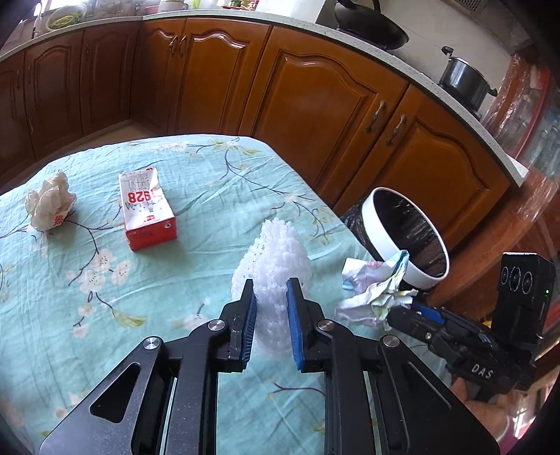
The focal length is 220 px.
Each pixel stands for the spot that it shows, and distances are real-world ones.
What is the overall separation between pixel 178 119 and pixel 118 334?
100.4 centimetres

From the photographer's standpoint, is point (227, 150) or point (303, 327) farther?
point (227, 150)

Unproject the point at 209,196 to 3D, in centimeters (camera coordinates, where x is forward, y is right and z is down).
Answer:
(24.2, -6.9, -3.8)

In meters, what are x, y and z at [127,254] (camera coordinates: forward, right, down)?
(0.163, -0.128, 0.022)

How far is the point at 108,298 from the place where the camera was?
0.133 m

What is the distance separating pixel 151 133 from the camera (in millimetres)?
1014

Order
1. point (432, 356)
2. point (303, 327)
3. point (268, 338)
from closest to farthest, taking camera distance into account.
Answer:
point (303, 327)
point (268, 338)
point (432, 356)

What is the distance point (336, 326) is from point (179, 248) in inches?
6.14

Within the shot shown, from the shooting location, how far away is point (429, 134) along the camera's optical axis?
427 millimetres

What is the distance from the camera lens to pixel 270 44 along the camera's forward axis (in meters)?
0.491

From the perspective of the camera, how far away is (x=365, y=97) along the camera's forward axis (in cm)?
46.8

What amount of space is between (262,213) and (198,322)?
141mm

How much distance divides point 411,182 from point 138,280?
676 millimetres

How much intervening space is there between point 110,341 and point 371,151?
67.9 centimetres

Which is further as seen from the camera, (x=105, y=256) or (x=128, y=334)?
(x=105, y=256)

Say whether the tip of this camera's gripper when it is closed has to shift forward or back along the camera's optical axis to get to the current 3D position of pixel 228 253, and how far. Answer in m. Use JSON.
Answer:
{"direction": "forward", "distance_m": 0.070}

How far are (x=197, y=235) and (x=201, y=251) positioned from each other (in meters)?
0.019

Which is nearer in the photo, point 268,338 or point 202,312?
point 268,338

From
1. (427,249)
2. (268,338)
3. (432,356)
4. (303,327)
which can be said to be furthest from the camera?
(427,249)

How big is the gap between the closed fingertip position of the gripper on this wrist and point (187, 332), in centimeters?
7.6

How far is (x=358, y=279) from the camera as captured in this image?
6.25 inches

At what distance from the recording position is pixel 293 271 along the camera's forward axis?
0.406 ft

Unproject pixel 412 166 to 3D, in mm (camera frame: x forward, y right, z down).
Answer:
(504, 412, -182)

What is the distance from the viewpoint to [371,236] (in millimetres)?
277

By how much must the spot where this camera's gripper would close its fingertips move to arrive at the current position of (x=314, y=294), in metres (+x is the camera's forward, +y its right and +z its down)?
(0.069, 0.044, 0.027)

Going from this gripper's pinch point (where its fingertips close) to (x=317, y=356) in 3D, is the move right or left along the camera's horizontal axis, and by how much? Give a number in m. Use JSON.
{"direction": "right", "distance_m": 0.017}

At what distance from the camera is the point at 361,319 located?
0.152m
